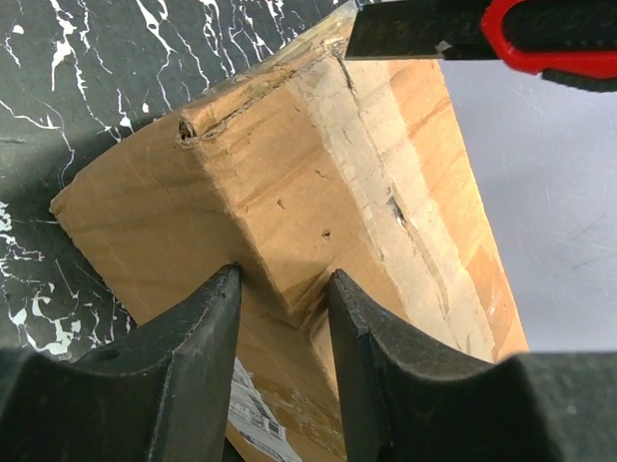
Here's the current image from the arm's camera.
> From the jaws, how far left or right is the white label seen at (254, 421) (centimetres)? Just the number. Positive means left.
1.7
> how much distance between gripper fingers and the red-and-black utility knife seen at (612, 37)
Report lengths in centimetres. Just the number.
11.1
> In this picture, how far from the camera is the white label seen at (254, 421) (centimetres)? Just the number.
24.5
